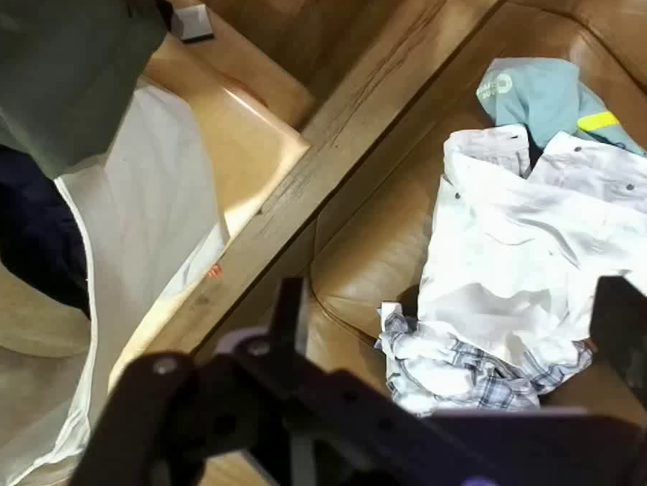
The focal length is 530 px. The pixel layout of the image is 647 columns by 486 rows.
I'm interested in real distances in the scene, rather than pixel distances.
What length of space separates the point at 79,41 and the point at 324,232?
28.00 inches

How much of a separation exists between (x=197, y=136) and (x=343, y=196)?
475 mm

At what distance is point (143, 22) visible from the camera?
0.493m

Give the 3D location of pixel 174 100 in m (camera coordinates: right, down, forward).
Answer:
(-0.191, -0.183, 0.696)

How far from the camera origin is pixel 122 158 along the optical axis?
0.509 metres

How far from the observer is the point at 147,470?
0.274ft

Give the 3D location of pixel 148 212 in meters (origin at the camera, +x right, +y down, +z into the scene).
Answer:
(-0.187, -0.033, 0.582)

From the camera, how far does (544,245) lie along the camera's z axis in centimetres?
67.5

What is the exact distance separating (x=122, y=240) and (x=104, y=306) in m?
0.062

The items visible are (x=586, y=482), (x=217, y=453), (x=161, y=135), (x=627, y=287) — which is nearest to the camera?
(x=586, y=482)

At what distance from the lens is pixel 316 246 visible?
107.3 cm

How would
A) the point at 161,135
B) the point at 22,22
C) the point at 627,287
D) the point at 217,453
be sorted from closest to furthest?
1. the point at 217,453
2. the point at 627,287
3. the point at 22,22
4. the point at 161,135

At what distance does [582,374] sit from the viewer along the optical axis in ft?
3.228

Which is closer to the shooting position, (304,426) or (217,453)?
(304,426)

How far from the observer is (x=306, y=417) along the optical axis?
9.1 cm

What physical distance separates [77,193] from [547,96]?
617 mm

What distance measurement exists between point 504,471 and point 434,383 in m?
0.759

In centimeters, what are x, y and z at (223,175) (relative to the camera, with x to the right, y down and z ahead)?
(-14.7, -10.1, 79.8)

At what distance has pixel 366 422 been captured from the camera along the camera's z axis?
8.6 centimetres

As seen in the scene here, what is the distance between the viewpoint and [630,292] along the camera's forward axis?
140 mm

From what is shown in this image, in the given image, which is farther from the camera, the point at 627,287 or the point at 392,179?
the point at 392,179

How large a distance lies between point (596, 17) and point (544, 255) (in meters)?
0.357

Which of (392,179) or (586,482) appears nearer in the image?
(586,482)
